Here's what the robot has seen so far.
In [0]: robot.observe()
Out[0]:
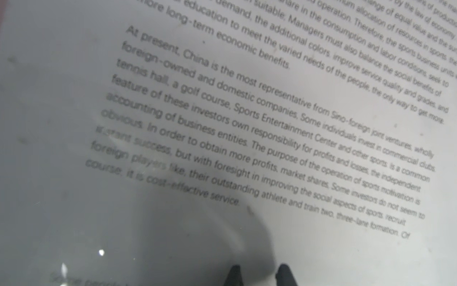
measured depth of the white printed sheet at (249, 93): 9.1 cm
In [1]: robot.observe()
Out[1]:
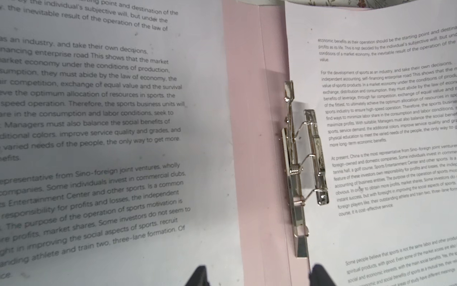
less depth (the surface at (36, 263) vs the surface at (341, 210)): The surface at (36, 263)
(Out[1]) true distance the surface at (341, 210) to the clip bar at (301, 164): 5.4 cm
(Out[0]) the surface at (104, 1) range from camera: 8.3 cm
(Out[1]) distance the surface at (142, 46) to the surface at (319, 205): 17.4 cm
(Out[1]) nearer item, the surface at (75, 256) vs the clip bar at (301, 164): The surface at (75, 256)
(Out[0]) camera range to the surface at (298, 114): 9.4 cm
